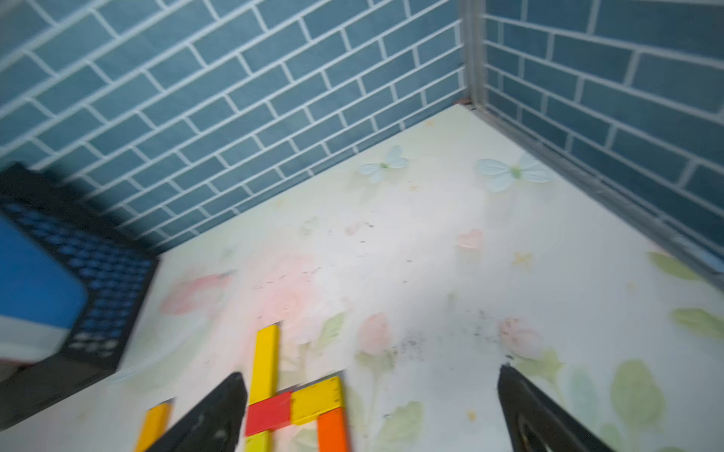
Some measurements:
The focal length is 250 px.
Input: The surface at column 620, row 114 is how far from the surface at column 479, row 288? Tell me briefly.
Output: Close to 0.26 metres.
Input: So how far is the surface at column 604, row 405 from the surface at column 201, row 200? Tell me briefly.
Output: Straight line: 0.73 metres.
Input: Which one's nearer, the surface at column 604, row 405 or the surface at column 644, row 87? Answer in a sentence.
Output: The nearer one is the surface at column 604, row 405.
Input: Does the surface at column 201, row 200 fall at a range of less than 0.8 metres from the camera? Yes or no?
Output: Yes.
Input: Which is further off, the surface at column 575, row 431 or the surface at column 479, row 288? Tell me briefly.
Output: The surface at column 479, row 288.
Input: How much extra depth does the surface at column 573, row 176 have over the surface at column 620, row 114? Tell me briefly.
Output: 0.06 metres.
